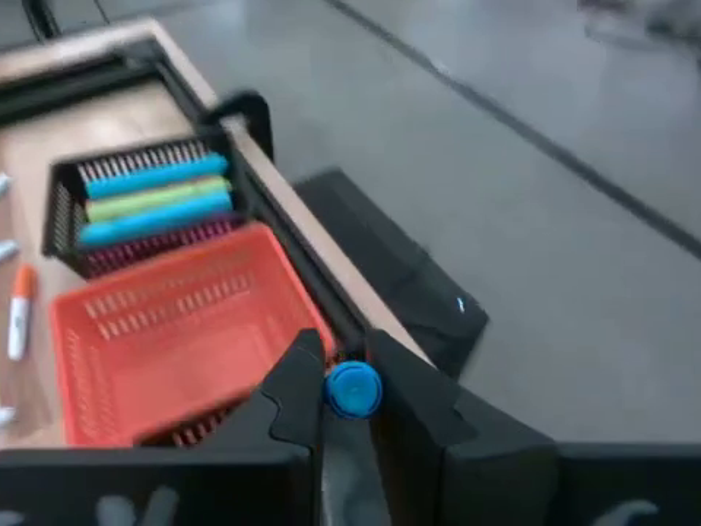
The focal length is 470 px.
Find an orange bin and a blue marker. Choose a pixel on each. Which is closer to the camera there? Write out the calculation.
Orange bin: at (174, 330), depth ≈ 34.7 cm
Blue marker: at (142, 180), depth ≈ 40.7 cm
Compare the depths: 34.7 < 40.7
Answer: orange bin
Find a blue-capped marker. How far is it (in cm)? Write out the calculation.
Location: (352, 380)
Edge pixels: (354, 361), (354, 417)
Span in pixels = 417 - 361 = 56 px
Real span ≈ 1.0 cm
Distance = focal length * real span / span in pixels = 470 * 1.0 / 56 = 8.4 cm
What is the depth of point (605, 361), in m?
1.241
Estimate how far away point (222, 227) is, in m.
0.369
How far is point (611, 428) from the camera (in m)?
1.129
